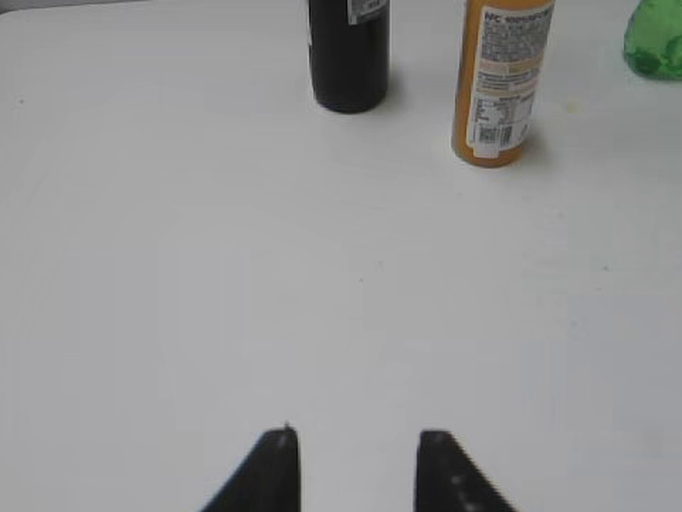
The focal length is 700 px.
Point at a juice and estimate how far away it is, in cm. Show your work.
Location: (506, 65)
Endpoints: (460, 65), (538, 74)
Apparent size = √((538 − 460)² + (74 − 65)²) = 79 px
Real size ≈ 4.8 cm
Depth = focal length × real size / apparent size = 700 × 4.8 / 79 = 42.5 cm
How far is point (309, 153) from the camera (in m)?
0.502
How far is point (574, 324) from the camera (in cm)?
40.0
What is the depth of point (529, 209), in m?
0.457
